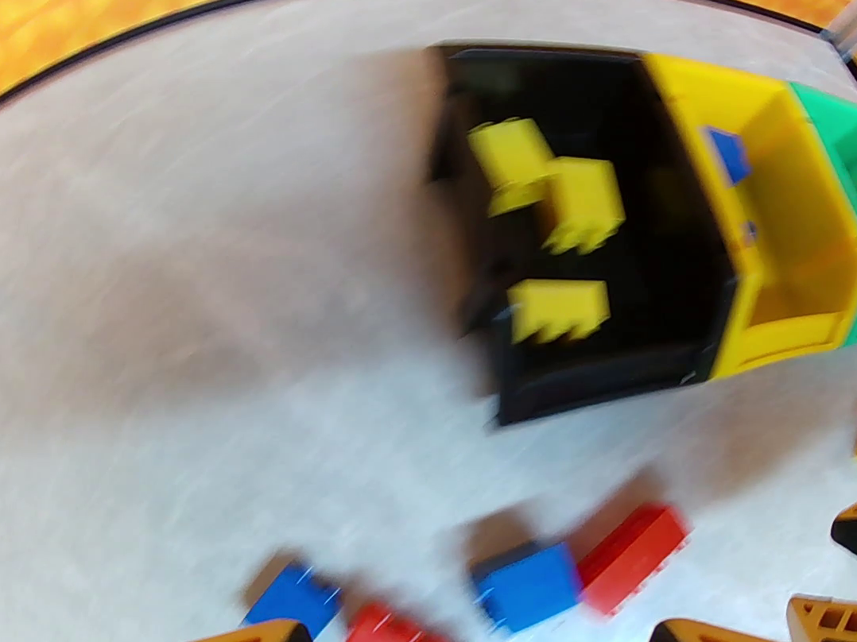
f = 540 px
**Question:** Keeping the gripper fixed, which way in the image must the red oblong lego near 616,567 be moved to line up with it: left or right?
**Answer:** left

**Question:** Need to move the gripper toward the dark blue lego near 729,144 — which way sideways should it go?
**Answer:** right

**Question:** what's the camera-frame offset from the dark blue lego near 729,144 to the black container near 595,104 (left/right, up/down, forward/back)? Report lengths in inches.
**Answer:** left 3.9 / up 0.2 / back 0.8

